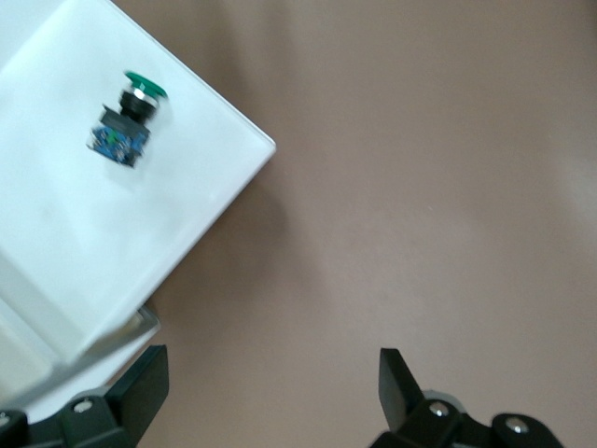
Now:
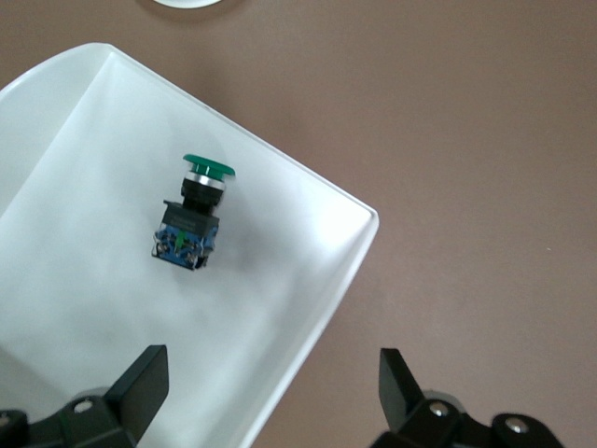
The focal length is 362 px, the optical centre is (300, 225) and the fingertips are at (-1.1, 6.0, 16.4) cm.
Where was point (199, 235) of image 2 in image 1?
[127, 136]
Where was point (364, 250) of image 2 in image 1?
[256, 170]
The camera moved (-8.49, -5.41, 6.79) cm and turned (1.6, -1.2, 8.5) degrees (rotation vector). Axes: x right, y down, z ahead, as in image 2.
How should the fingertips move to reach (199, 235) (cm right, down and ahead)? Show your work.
In image 1: (127, 136)
Lens distortion: small
With the camera's turn undone = (127, 136) rotated by (-1.6, 1.2, -8.5) degrees = (127, 173)
Parallax in x = 127 - 199 = -72 px
Pixels from centre = 127 - 300 = -173 px
Depth = (focal length × move right - pixels from centre × move ahead) / parallax = (362 × (-8.49) - (-173) × 6.79) / (-72) = (-3073.38 - (-1174.67)) / (-72) = -1898.71 / (-72) = 26.4 cm
Right of the camera = (x - centre x) × depth / focal length = (199 - 300) × 26.4 / 362 = -7.4 cm
Down from the camera = (y - centre y) × depth / focal length = (235 - 225) × 26.4 / 362 = 0.7 cm
From the fingertips = (right, down, depth) - fingertips = (-7.4, 0.7, 26.4) - (-1.1, 6.0, 16.4) = (-6.3, -5.3, 10.0) cm
Between the fingers? no
